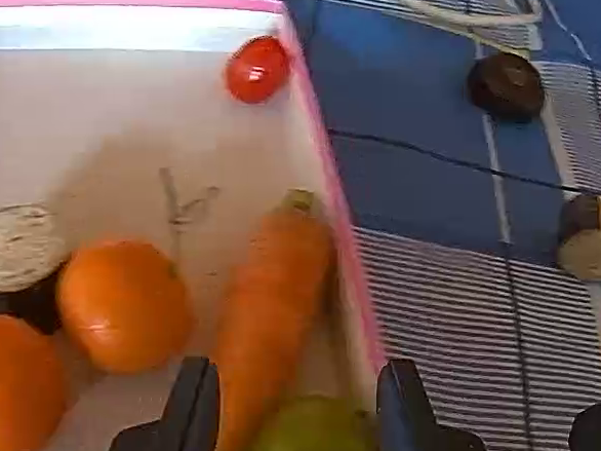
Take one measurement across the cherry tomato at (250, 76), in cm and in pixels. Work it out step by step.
True span ~ 3.0 cm
Endpoints: (230, 93), (286, 47)
Apparent span = sqrt((286 - 230)**2 + (93 - 47)**2) = 72 px
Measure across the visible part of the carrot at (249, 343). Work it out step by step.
True span ~ 2.3 cm
Endpoints: (218, 331), (297, 362)
Apparent span = sqrt((297 - 218)**2 + (362 - 331)**2) = 85 px
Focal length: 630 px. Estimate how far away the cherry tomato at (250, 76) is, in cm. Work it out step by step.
Depth = focal length * true span / apparent span = 630 * 3.0 / 72 = 26.2 cm
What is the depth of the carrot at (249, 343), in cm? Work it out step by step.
Depth = focal length * true span / apparent span = 630 * 2.3 / 85 = 17.0 cm
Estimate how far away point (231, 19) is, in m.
0.284
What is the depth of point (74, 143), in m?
0.242
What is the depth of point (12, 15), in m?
0.268
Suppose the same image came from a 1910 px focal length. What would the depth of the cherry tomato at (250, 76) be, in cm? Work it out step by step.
Depth = focal length * true span / apparent span = 1910 * 3.0 / 72 = 79.6 cm
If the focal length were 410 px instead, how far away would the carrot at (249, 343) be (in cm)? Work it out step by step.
Depth = focal length * true span / apparent span = 410 * 2.3 / 85 = 11.1 cm
